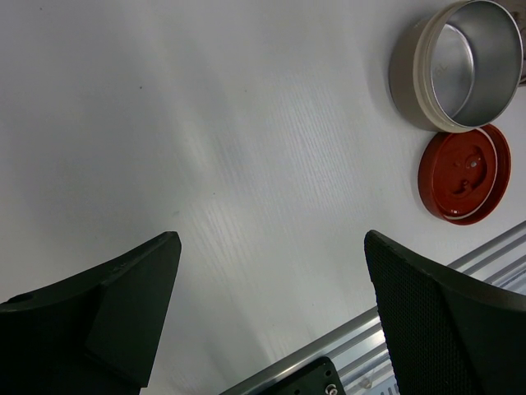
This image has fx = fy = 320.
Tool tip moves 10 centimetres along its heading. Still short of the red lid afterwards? yep
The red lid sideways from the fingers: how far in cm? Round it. Roughly 22 centimetres to the right.
